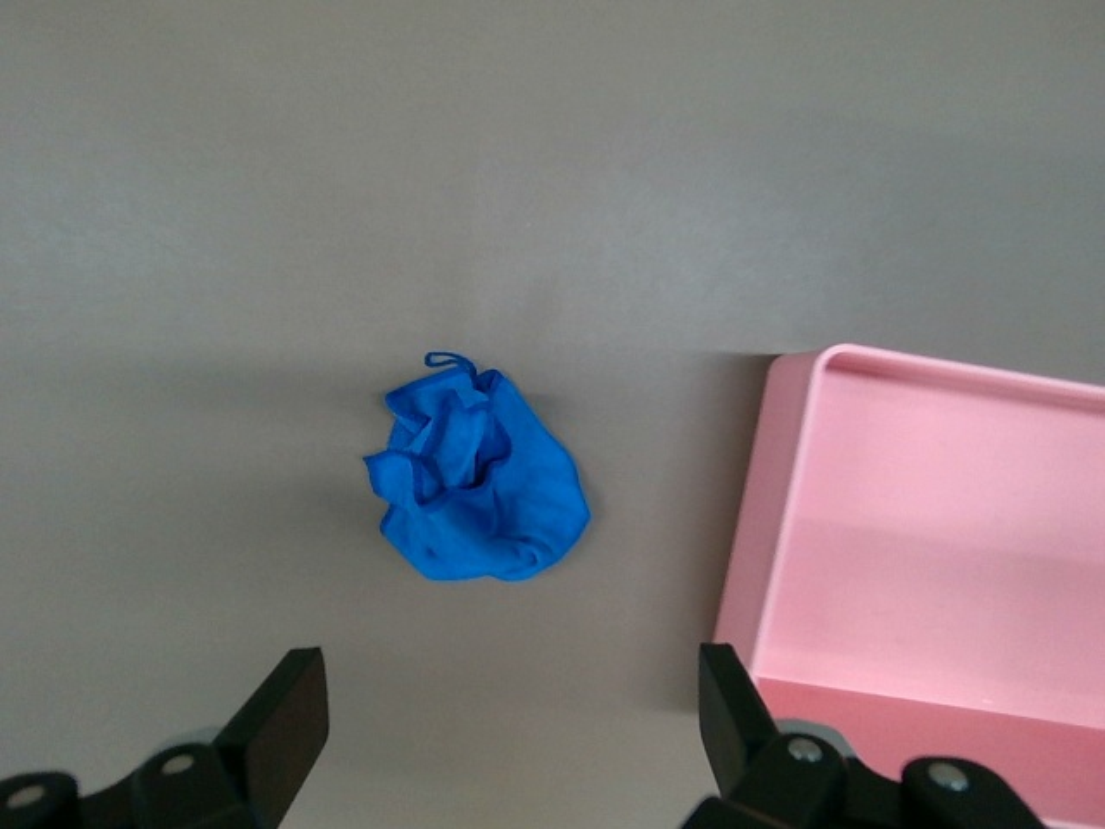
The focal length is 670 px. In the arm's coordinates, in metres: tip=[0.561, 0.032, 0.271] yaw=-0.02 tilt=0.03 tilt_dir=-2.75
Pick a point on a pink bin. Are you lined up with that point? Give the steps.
Pink bin: pixel (915, 596)
Going straight down, the gripper lands at: (545, 458)
Offset right in the picture ≈ 0.248 m
Offset up in the picture ≈ -0.099 m
Picture right, in the arm's axes = (cos(yaw), sin(yaw)) = (cos(-0.02), sin(-0.02)) = (1.000, -0.020)
Picture up, in the arm's axes = (-sin(yaw), cos(yaw)) = (0.020, 1.000)
Move = offset right × picture right + offset up × picture up = 0.248 × (1.000, -0.020) + (-0.099) × (0.020, 1.000) = (0.246, -0.104) m
Target = tip + move = (0.561, 0.032) + (0.246, -0.104) = (0.807, -0.072) m
Distance to move = √(0.246² + (-0.104)²) = 0.267 m
Lined up (within 0.02 m)? 0.267 ≥ 0.02, so no
